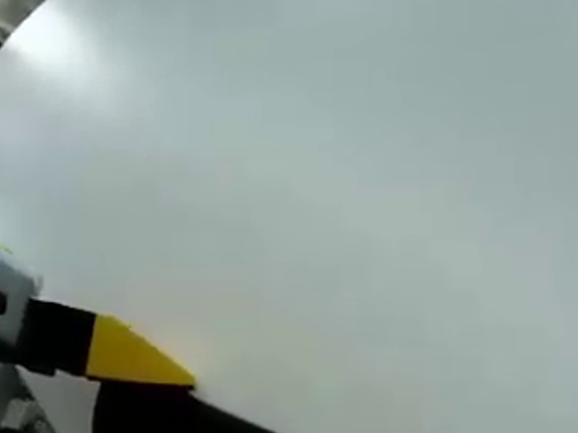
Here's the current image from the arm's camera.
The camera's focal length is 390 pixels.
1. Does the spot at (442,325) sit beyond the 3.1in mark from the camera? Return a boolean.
True
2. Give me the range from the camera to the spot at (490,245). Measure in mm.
The spot at (490,245) sits about 134mm away.
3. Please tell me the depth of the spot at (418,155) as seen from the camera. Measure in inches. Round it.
Approximately 6in.
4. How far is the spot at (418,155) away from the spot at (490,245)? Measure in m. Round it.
The distance is about 0.05m.
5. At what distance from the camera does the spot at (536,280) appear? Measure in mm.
124mm or so.
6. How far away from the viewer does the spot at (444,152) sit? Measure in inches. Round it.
Roughly 6in from the viewpoint.
